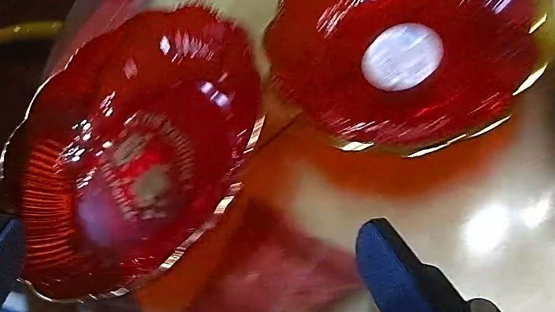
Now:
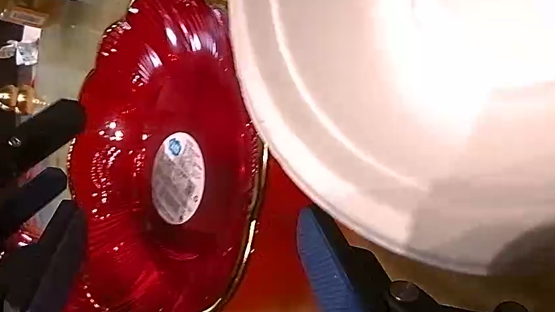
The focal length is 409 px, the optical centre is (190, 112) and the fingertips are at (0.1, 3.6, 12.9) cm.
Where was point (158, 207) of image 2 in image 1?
[374, 64]
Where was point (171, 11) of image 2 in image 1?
out of view
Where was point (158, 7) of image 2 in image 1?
out of view
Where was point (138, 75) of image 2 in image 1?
out of view
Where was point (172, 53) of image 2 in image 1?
out of view
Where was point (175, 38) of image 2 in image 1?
out of view
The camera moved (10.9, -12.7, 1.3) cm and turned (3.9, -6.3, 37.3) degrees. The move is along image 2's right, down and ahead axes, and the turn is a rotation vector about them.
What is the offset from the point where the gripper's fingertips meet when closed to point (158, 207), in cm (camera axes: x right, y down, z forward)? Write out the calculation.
In image 1: (374, 64)
Lens distortion: large, but it has little effect on this depth
Corrected for the turn = (374, 64) rotated by (-3.9, 6.3, -37.3) degrees = (363, -31)
Shift in y = -31 - 207 = -238 px
Pixels from centre = -31 - 112 = -143 px
Depth = (focal length * move down - pixels from centre * move ahead) / shift = (409 * (-12.7) - (-143) * 1.3) / (-238) = (-5194.3 - (-185.9)) / (-238) = -5008.4 / (-238) = 21.0 cm
Right of the camera = (x - centre x) * depth / focal length = (158 - 190) * 21.0 / 409 = -1.6 cm
Down from the camera = (y - centre y) * depth / focal length = (207 - 112) * 21.0 / 409 = 4.9 cm
Offset = (right, down, depth) - fingertips = (-1.6, 4.9, 21.0) - (0.1, 3.6, 12.9) = (-1.7, 1.3, 8.1) cm
Would closing now pinch that exact spot? no
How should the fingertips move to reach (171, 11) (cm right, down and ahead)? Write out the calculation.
In image 1: out of view, so can't triangulate
Depth ~ 17.5 cm
Right of the camera = (x - centre x) * depth / focal length = (171 - 190) * 17.5 / 409 = -0.8 cm
Down from the camera = (y - centre y) * depth / focal length = (11 - 112) * 17.5 / 409 = -4.3 cm
Offset = (right, down, depth) - fingertips = (-0.8, -4.3, 17.5) - (0.1, 3.6, 12.9) = (-0.9, -7.9, 4.6) cm
Would closing now pinch that exact spot? no
